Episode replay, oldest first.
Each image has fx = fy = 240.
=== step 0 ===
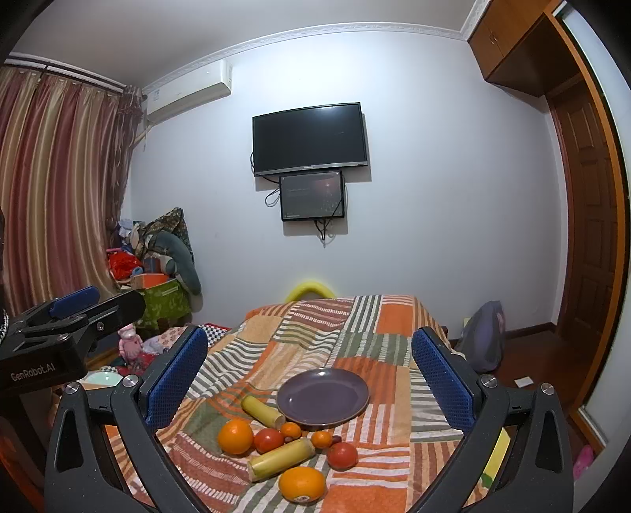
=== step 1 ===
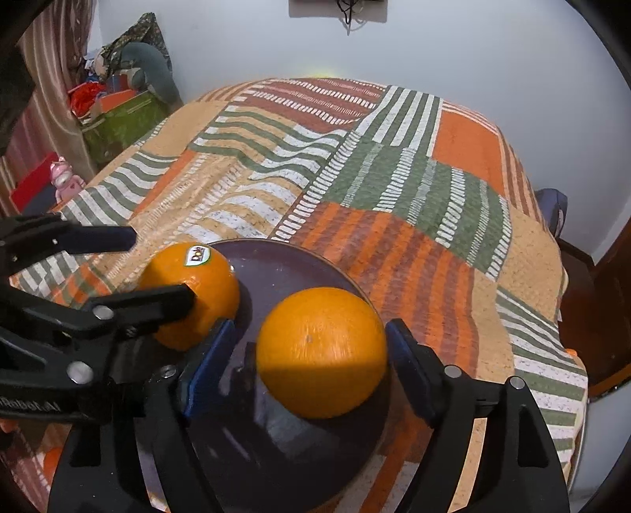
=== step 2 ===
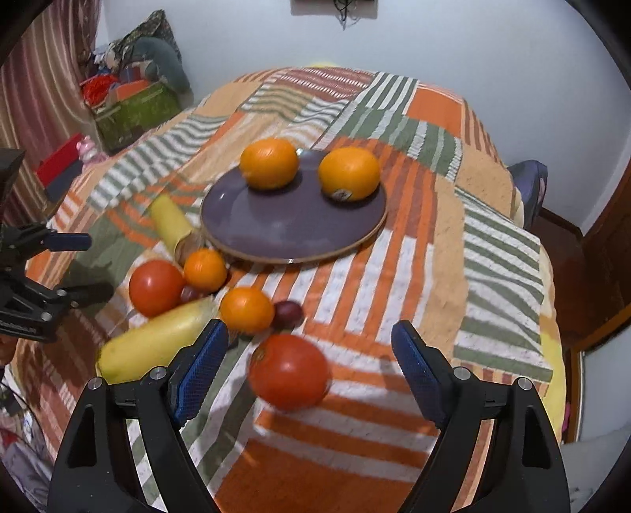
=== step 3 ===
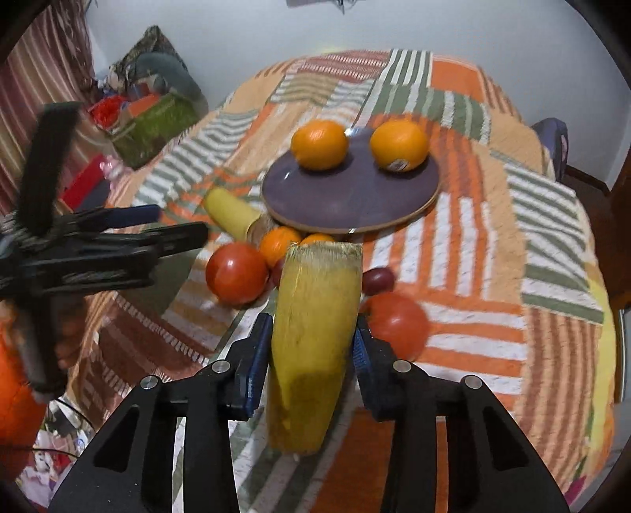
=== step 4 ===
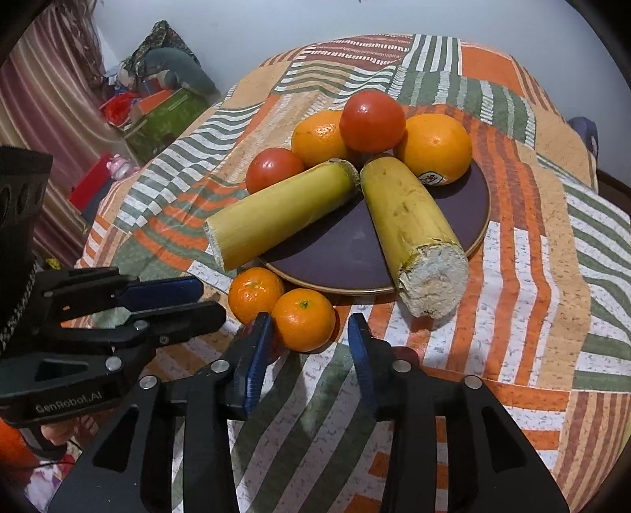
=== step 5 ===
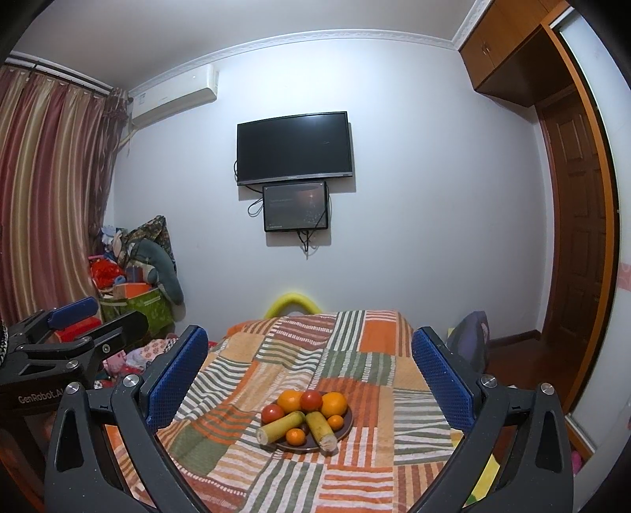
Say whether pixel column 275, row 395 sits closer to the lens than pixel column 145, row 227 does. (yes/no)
yes

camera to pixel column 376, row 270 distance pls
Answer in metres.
1.51 meters

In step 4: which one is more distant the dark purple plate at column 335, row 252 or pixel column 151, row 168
pixel column 151, row 168

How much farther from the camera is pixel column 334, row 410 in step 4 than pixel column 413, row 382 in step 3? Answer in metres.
0.04 meters

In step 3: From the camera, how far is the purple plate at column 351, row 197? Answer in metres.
0.24 meters

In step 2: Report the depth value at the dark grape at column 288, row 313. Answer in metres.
0.16 meters

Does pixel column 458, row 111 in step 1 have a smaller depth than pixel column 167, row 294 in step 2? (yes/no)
no

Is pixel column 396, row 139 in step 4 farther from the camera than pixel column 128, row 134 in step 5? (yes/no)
no

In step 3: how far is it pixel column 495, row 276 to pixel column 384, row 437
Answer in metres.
0.15 meters

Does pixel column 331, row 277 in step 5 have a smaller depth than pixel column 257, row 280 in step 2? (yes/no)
no

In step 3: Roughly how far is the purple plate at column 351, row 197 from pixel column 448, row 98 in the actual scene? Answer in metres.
0.30 meters

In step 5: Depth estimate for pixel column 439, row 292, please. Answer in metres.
1.47 meters

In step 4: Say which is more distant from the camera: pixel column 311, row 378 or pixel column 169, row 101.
pixel column 169, row 101

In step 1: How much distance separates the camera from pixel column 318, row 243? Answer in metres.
0.20 meters

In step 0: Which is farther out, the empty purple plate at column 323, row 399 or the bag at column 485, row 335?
the bag

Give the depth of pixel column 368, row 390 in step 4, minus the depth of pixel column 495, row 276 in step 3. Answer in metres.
-0.09 meters

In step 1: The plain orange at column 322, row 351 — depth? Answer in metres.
0.10 meters

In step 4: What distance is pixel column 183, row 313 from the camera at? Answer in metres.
0.11 meters

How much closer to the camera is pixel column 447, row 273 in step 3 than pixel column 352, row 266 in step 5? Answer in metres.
1.35 meters

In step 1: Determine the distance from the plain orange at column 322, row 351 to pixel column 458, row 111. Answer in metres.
0.47 meters

